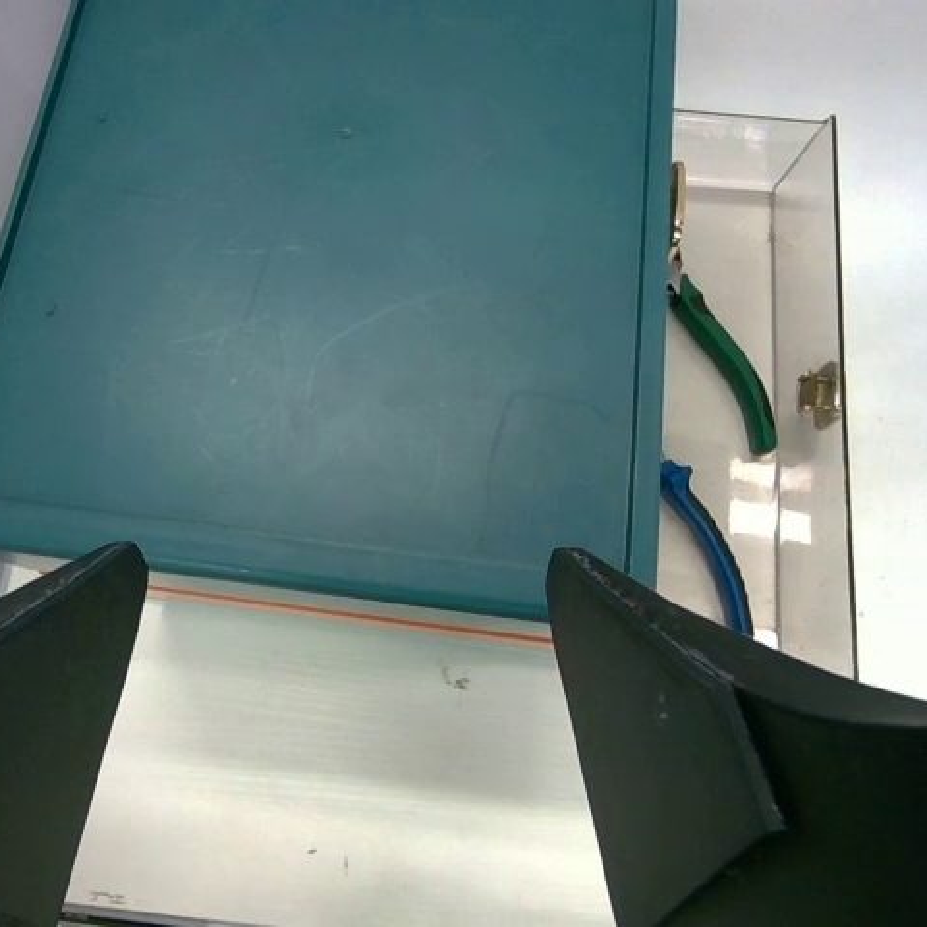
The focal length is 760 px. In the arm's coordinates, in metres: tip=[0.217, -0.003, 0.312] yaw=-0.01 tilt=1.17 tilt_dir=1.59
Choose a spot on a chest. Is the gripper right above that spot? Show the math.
Chest: at (321, 290)
Where the gripper would land: (368, 606)
Error right in the image ≈ -0.016 m
Error up in the image ≈ 0.100 m
Image right, in the arm's axes = (cos(yaw), sin(yaw)) = (cos(-0.01), sin(-0.01)) = (1.000, -0.010)
Image up, in the arm's axes = (-sin(yaw), cos(yaw)) = (0.010, 1.000)
Move = error right × image right + error up × image up = -0.016 × (1.000, -0.010) + 0.100 × (0.010, 1.000) = (-0.015, 0.100) m
Target = tip + move = (0.217, -0.003) + (-0.015, 0.100) = (0.202, 0.097) m
Distance to move = √((-0.015)² + 0.100²) = 0.101 m
Lined up (within 0.02 m)? 0.101 ≥ 0.02, so no
